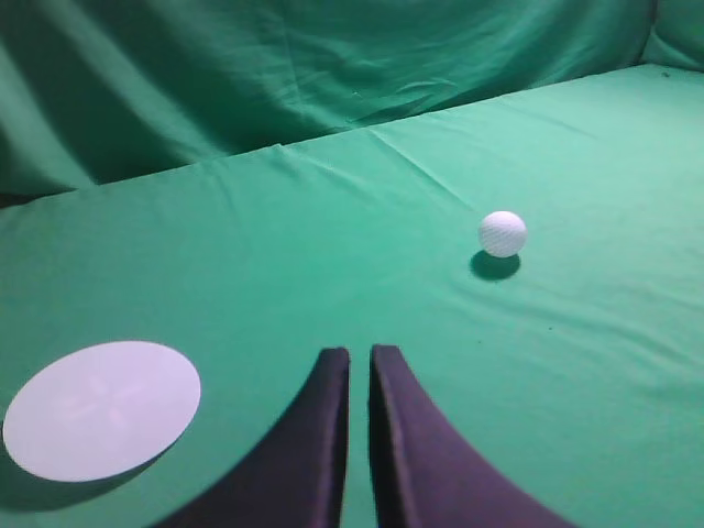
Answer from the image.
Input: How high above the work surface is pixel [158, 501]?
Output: 0.0cm
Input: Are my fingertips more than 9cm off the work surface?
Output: Yep
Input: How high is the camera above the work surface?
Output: 27.1cm
